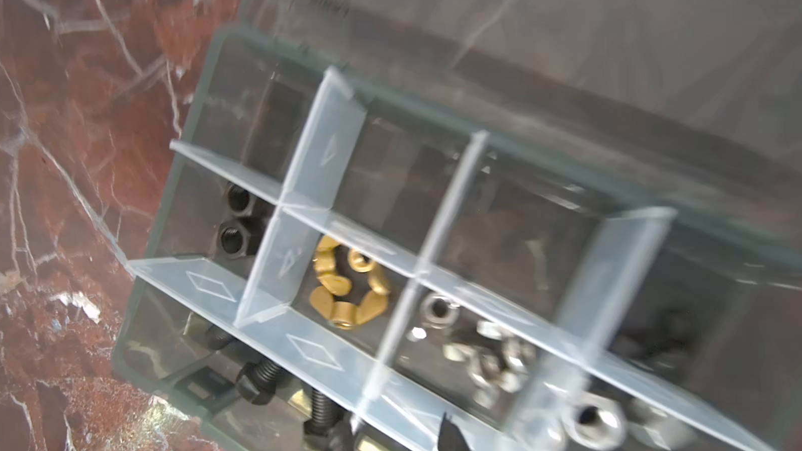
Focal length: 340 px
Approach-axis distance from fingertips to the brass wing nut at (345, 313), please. approximately 9.9 centimetres
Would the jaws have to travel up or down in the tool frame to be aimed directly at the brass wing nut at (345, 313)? down
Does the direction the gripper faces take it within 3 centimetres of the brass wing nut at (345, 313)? no
